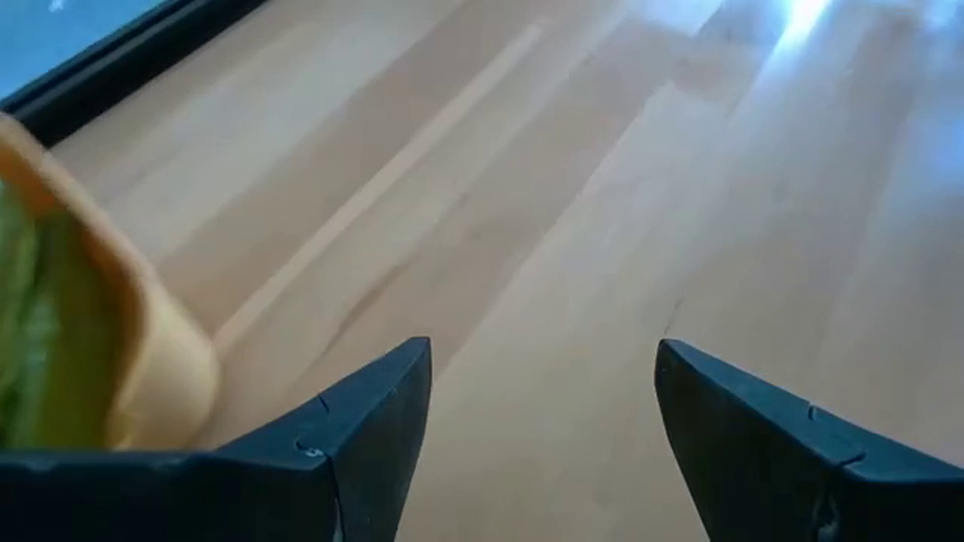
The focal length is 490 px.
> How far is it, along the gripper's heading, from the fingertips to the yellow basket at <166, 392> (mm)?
42 mm
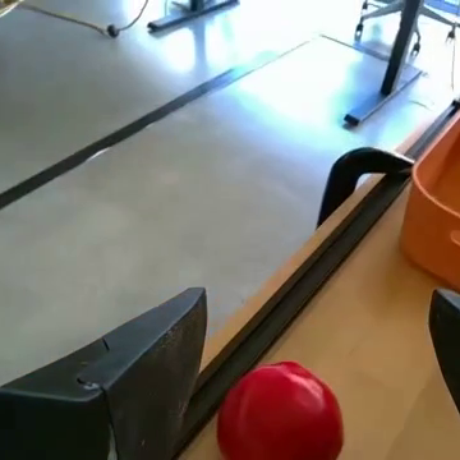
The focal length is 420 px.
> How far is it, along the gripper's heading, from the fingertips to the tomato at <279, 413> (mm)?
70 mm
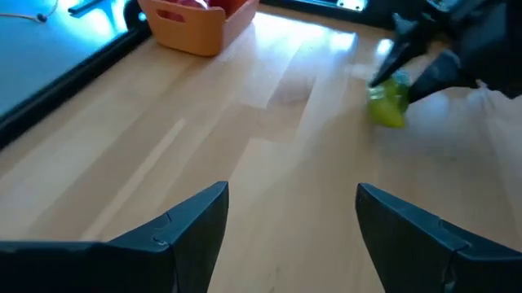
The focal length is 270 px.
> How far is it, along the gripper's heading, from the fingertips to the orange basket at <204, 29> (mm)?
306 mm
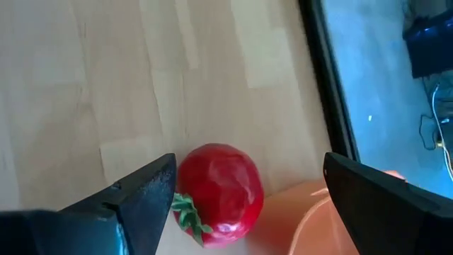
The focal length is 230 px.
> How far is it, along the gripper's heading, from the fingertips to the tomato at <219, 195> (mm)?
20 mm
